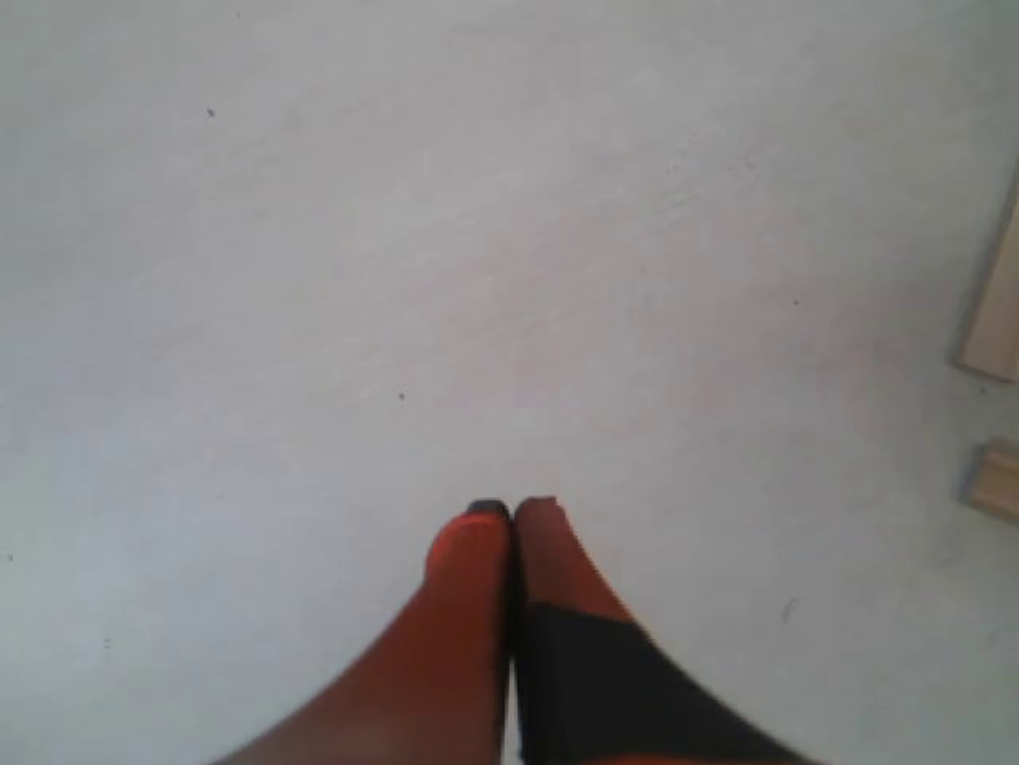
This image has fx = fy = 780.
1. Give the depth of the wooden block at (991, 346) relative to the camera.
23.9 cm
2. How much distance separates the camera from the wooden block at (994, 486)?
23.5 cm
